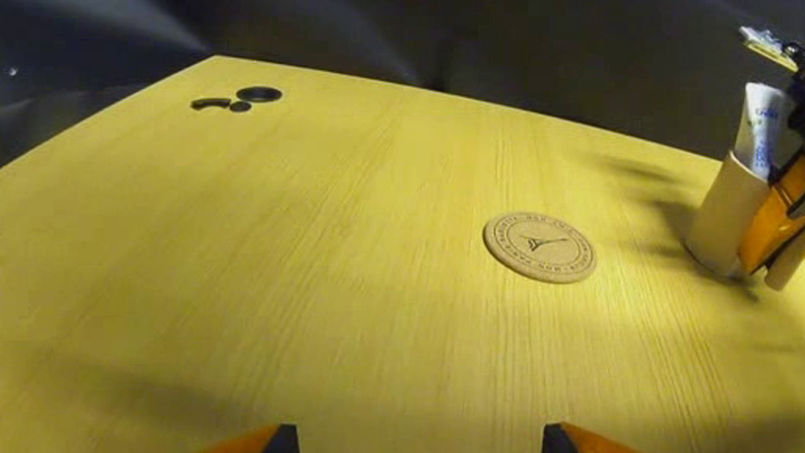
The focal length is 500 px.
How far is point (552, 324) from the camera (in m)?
0.298
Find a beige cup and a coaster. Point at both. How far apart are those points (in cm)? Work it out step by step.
Beige cup: at (737, 192), depth ≈ 35.5 cm
Coaster: at (535, 244), depth ≈ 37.1 cm
Difference across the image ≈ 17.9 cm
Depth difference = 37.1 − 35.5 = 1.6 cm
Distance = √(difference across the image² + depth difference²) = √(17.9² + 1.6²) = 18.0 cm
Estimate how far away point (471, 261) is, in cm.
34.1
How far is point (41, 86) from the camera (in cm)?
50.2
